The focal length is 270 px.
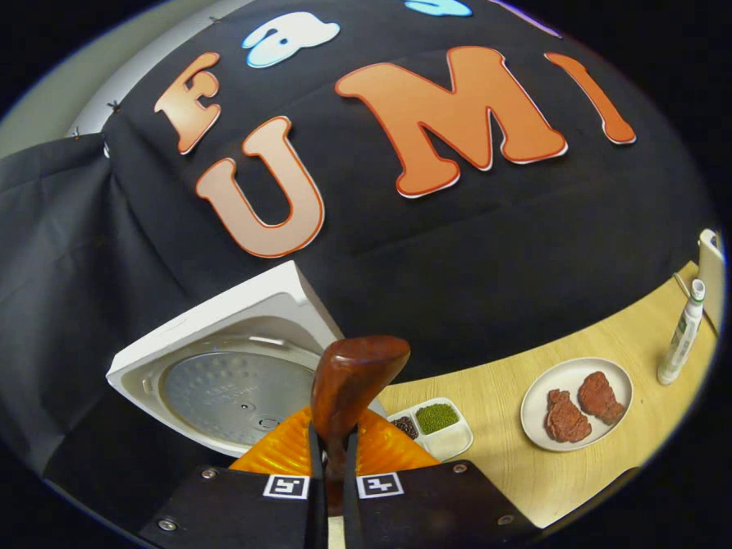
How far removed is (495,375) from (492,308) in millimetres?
156

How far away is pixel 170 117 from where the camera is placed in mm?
390

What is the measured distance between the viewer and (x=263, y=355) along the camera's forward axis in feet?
0.514

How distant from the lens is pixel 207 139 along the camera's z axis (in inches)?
16.34

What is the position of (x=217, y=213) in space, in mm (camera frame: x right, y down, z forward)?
(-309, -151, 480)

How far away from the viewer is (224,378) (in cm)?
16.8

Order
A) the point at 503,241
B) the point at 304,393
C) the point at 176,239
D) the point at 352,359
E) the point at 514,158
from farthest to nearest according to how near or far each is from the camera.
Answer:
the point at 176,239, the point at 503,241, the point at 514,158, the point at 304,393, the point at 352,359

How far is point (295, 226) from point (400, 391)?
452 mm

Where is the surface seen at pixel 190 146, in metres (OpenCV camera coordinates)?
(-0.372, -0.334, 0.424)

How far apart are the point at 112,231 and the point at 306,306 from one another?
0.821 m

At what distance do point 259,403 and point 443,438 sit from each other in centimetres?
32.9

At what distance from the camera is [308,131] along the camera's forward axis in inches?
15.79

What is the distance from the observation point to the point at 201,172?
0.444 metres

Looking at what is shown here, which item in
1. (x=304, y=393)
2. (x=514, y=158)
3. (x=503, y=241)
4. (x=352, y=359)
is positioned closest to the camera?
(x=352, y=359)

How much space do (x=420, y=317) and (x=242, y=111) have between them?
60.3cm

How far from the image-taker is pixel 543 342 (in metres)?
0.525

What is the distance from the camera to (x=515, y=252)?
0.448m

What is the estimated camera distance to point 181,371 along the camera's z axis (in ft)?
0.512

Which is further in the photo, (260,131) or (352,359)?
(260,131)

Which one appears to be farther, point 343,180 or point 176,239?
point 176,239

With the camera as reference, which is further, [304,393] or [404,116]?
[404,116]

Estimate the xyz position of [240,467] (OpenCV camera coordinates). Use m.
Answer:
(-0.042, 0.080, 0.063)

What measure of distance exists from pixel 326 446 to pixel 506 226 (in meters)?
0.476
